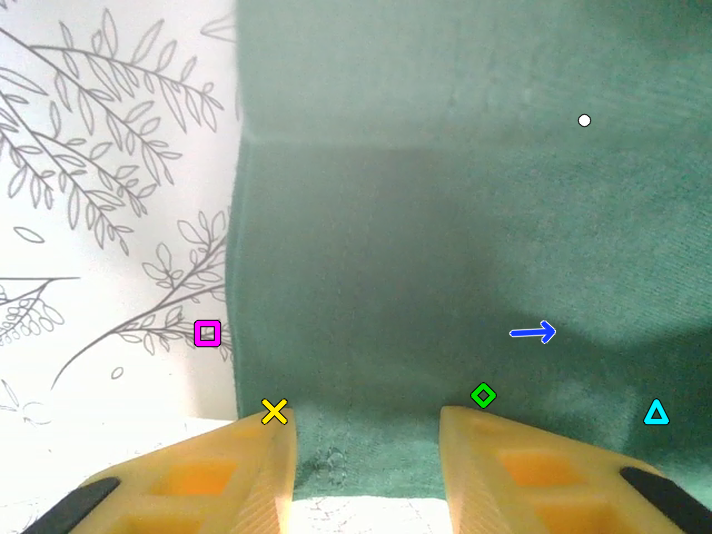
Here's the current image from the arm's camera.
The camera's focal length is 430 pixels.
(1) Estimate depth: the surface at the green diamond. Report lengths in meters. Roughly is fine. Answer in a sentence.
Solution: The z-distance from the camera to the surface at the green diamond is 0.09 m.
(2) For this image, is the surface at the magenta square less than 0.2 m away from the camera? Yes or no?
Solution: yes
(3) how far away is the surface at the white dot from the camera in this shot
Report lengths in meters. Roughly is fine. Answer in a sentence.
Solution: Measured from the camera, the surface at the white dot is 0.07 m away.
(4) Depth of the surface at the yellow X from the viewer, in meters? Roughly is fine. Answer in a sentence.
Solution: The surface at the yellow X sits 0.09 m from the camera.
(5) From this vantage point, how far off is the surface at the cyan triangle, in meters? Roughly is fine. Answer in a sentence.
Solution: The surface at the cyan triangle appears at a camera distance of 0.09 m.
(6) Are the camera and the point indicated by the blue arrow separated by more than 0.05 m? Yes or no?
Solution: yes
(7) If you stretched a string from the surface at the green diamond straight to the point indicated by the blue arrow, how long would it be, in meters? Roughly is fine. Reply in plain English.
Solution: Straight-line distance, the surface at the green diamond to the point indicated by the blue arrow: 0.02 m.
